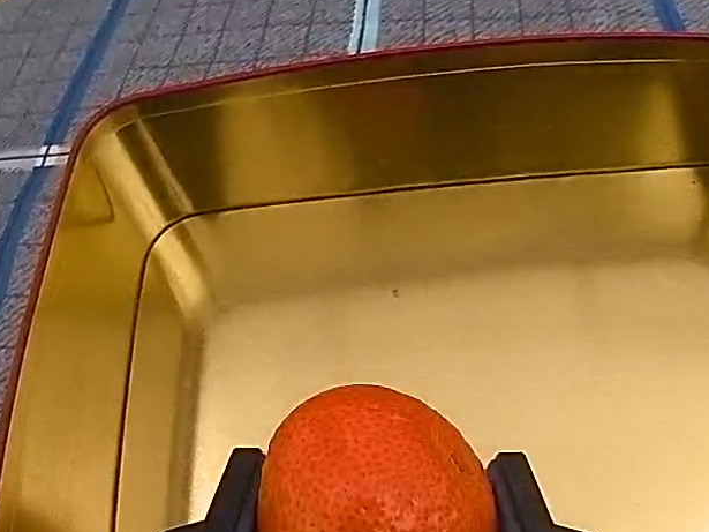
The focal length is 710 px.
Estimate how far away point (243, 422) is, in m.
0.161
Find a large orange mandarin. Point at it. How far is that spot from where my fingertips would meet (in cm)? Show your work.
Where the fingertips would meet: at (374, 471), depth ≈ 13.1 cm
Large orange mandarin: at (375, 506), depth ≈ 9.4 cm
Forward = object depth - fingertip depth = 9.4 - 13.1 = -3.7 cm
Right of the fingertips ≈ 0.0 cm
Down from the fingertips ≈ -0.5 cm
Distance = sqrt(forward^2 + right^2 + down^2) = sqrt((-3.7)^2 + 0.0^2 + (-0.5)^2) = 3.7 cm
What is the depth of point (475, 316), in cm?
16.7
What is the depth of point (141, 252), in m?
0.174
